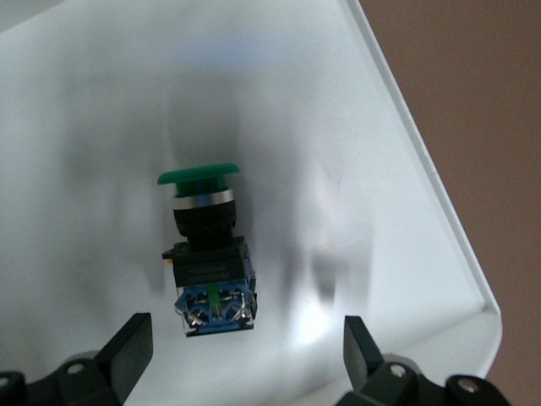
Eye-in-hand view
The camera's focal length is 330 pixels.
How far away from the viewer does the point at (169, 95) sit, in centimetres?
Roughly 18.7 centimetres from the viewpoint.
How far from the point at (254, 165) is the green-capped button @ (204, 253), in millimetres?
Best guess: 61 millimetres.
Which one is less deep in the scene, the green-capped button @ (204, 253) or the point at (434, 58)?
It looks like the green-capped button @ (204, 253) is nearer.
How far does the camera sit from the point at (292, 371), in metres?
Maybe 0.198 metres.
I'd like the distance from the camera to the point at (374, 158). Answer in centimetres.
19.0 centimetres, roughly.
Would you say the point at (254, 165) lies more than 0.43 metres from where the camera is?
No.
